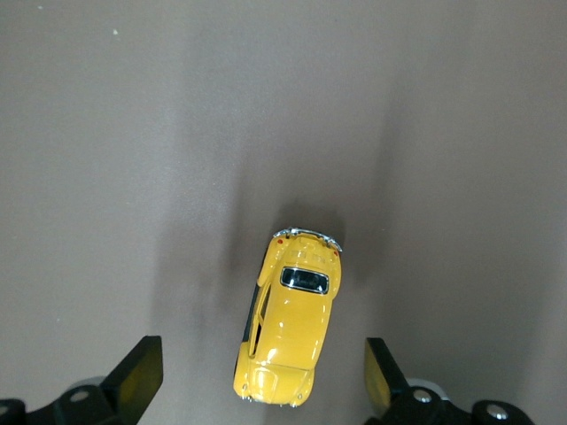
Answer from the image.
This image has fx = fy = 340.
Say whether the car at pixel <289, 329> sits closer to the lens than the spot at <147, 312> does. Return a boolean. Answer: True
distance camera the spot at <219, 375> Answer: 8.6 in.
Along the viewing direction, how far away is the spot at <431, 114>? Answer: 8.1 in.
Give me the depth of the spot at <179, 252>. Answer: 8.1 in.
